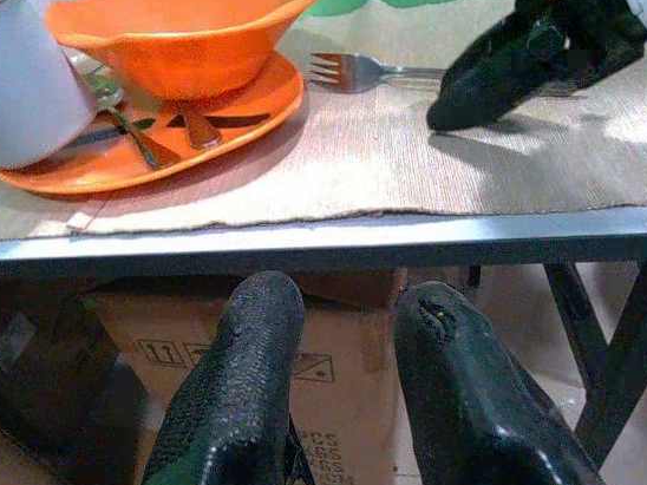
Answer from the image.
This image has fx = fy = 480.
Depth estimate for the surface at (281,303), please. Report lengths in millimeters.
About 85 mm
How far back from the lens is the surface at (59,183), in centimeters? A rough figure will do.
About 28 cm
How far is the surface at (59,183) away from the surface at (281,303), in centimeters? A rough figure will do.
About 25 cm
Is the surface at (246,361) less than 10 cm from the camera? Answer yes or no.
Yes
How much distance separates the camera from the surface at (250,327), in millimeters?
About 74 mm
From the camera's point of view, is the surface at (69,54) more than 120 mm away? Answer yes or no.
Yes
